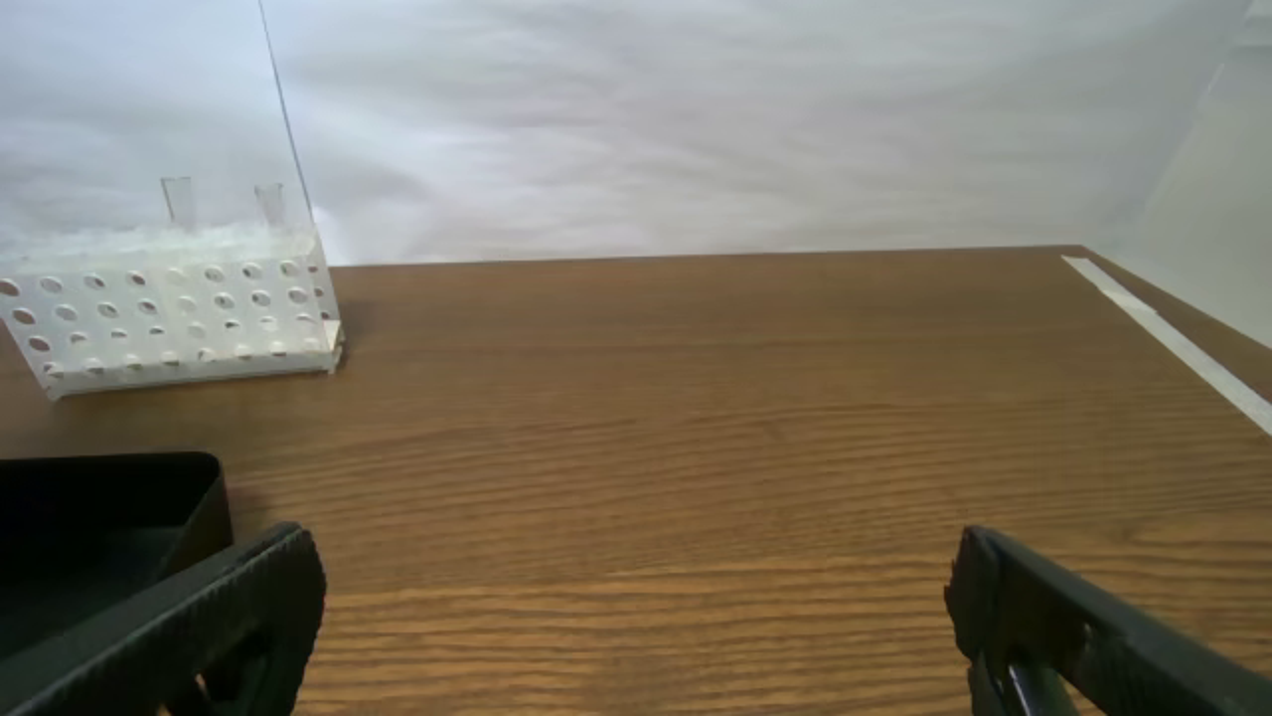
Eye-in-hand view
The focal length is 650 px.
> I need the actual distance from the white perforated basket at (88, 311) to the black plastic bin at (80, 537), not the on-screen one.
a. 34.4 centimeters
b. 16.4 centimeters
b. 16.4 centimeters
